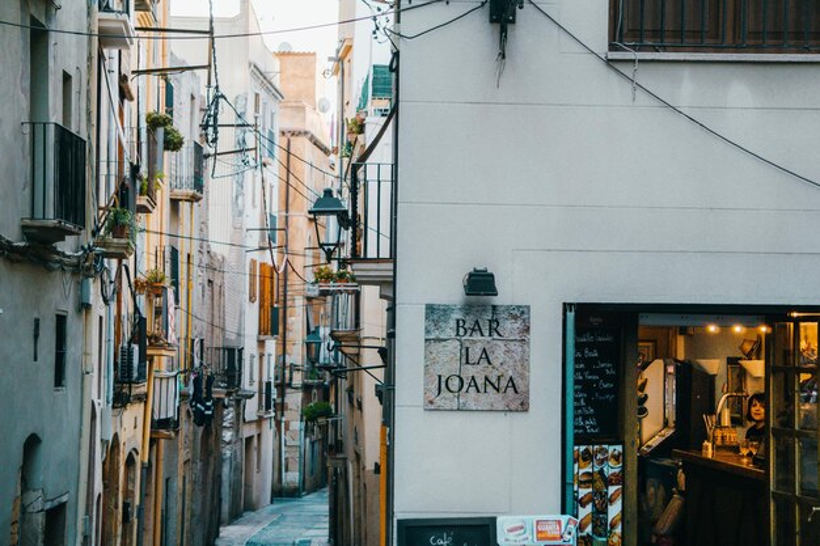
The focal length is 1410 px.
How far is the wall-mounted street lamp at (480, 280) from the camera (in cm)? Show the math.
Edges: (463, 284), (496, 284)
True size ≈ 24.5 cm
Apparent size = 496 - 463 = 33 px
Distance = focal length × true size / apparent size = 1410 × 24.5 / 33 = 1046.8 cm
